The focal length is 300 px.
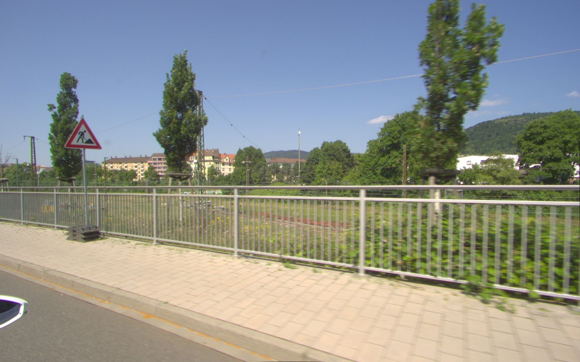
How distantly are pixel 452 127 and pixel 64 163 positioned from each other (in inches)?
566

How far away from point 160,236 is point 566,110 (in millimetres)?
83746

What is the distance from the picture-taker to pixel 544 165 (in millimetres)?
62026

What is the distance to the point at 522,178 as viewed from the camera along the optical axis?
6636 cm

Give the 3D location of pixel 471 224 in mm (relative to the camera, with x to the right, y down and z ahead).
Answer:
(3226, 650, 5284)

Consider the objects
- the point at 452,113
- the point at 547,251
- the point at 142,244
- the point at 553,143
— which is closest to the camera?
the point at 547,251

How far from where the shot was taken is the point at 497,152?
6610 cm

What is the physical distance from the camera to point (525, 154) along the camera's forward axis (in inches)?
2560

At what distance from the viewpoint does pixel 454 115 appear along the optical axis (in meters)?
4.80

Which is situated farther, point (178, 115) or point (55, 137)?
point (55, 137)

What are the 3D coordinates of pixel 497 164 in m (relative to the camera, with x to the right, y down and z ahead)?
(46.69, -4.69, 66.88)

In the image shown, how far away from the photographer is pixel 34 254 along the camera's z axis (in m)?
6.10

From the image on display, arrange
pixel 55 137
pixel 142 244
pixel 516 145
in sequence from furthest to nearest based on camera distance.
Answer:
pixel 516 145
pixel 55 137
pixel 142 244

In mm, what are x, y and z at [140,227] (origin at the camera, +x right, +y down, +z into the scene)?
(-4436, 1169, 8744)

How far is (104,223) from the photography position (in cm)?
833

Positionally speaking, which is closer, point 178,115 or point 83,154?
point 178,115

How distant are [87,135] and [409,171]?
80.1 metres

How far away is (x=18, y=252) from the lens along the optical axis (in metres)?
6.31

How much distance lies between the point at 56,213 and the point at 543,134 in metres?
80.6

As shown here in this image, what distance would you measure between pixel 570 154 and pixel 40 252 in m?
86.7

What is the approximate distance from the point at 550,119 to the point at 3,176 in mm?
87545

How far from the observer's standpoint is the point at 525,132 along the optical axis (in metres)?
65.4
